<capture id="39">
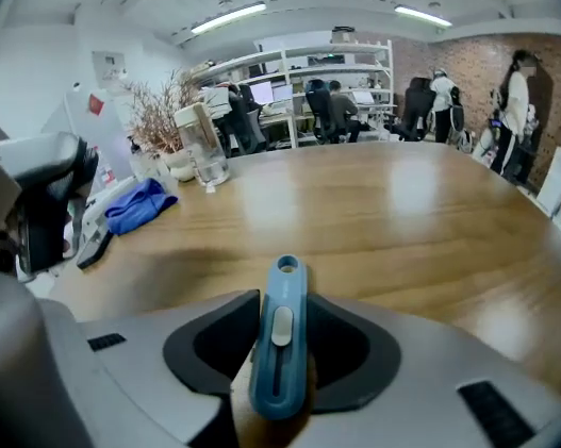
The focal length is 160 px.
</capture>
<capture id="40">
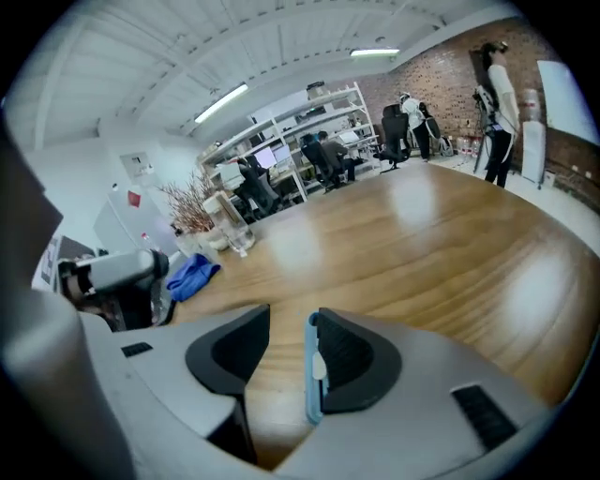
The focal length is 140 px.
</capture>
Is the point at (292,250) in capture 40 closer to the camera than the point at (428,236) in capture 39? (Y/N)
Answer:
N.
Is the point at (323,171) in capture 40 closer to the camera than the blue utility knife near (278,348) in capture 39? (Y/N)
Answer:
N.
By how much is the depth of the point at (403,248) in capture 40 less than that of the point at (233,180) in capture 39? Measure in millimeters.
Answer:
153 millimetres.
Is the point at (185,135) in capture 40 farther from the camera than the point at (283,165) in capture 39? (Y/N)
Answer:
Y.
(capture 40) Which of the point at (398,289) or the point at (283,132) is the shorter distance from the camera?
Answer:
The point at (398,289).
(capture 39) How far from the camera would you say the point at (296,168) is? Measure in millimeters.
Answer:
310 millimetres.
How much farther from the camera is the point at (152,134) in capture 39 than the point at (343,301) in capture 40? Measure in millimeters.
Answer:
137 millimetres.
